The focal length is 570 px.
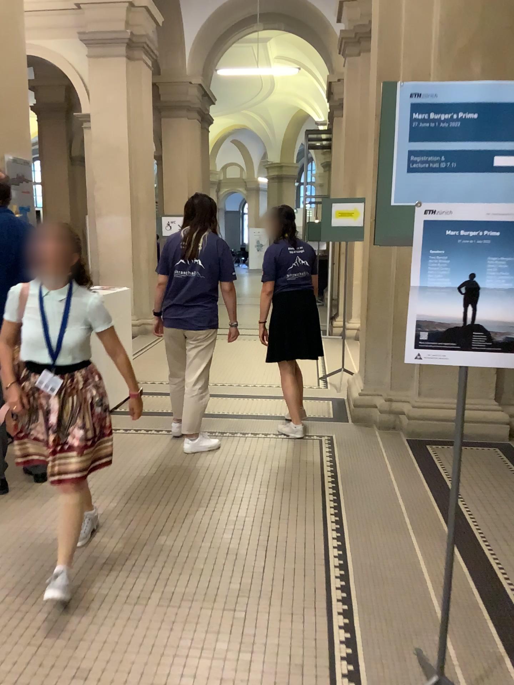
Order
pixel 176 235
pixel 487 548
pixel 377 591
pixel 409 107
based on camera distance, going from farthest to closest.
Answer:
1. pixel 176 235
2. pixel 487 548
3. pixel 377 591
4. pixel 409 107

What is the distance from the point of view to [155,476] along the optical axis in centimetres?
346

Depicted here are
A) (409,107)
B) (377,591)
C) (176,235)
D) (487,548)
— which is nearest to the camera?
(409,107)

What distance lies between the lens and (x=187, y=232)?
3688 millimetres

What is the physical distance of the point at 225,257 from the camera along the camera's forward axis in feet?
12.3

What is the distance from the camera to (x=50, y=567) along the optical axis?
2.49 m

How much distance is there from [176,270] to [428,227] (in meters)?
2.39

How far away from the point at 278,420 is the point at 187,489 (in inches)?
53.4

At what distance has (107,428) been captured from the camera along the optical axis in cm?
249

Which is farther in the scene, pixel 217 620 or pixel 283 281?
pixel 283 281

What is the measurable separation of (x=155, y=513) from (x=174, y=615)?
32.9 inches

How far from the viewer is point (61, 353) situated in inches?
91.7

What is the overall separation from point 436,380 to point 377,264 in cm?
99

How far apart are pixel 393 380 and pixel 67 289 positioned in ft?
9.33

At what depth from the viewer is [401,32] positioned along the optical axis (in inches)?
162

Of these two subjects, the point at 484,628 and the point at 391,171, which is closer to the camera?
the point at 391,171

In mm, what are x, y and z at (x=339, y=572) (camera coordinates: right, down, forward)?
(365, 1033, 2479)

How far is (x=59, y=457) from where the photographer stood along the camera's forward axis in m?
2.39

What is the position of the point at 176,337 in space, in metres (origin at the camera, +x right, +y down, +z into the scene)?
(-0.51, 0.01, 3.67)

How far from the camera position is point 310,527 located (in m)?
2.85

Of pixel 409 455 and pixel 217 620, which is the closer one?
pixel 217 620

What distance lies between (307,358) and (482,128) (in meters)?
2.78

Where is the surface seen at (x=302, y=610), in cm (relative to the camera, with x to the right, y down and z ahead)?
(18, 107, 221)
